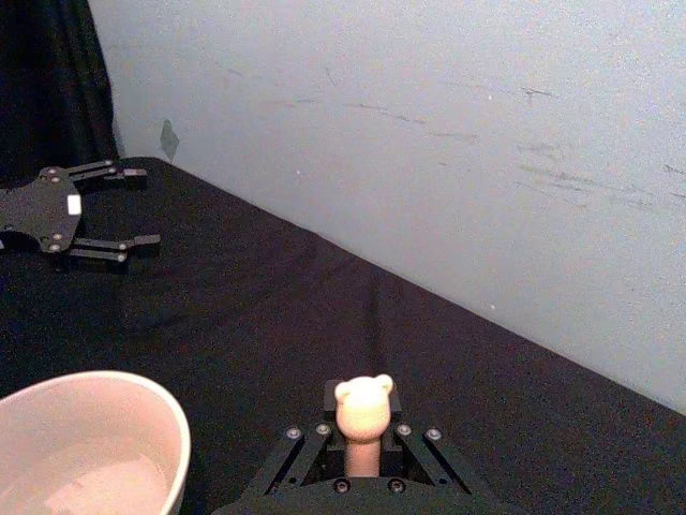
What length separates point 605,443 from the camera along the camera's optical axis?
12.29 inches

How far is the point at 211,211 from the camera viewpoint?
61.8cm

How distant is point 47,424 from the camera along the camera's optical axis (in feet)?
0.825

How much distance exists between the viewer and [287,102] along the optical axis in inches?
20.56

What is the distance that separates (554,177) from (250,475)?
32.6 centimetres

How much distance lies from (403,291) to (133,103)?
0.664 metres

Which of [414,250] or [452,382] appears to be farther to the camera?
[414,250]

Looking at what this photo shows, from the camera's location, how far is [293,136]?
53.9 cm

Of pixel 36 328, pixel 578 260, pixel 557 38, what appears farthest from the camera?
pixel 36 328

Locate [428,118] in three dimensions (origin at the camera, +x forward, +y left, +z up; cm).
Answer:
(40.4, -8.4, 13.3)

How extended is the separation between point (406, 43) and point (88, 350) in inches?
15.81

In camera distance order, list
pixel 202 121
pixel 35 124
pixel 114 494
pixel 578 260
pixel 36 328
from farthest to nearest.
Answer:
pixel 35 124, pixel 202 121, pixel 36 328, pixel 578 260, pixel 114 494

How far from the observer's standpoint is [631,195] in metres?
0.314

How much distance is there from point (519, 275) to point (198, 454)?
314 millimetres

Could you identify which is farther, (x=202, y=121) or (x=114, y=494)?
(x=202, y=121)

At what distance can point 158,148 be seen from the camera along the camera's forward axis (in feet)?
2.633

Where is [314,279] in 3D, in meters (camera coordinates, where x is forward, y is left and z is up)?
(0.480, 0.029, -0.025)

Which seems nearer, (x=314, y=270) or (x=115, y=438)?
(x=115, y=438)

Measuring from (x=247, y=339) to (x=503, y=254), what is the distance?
25.6 centimetres

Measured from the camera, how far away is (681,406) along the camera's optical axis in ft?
1.133

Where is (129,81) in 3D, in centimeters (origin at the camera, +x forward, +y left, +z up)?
(78.0, 39.4, 32.9)

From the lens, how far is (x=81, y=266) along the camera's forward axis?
12.00 inches

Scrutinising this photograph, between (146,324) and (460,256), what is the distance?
0.319 metres
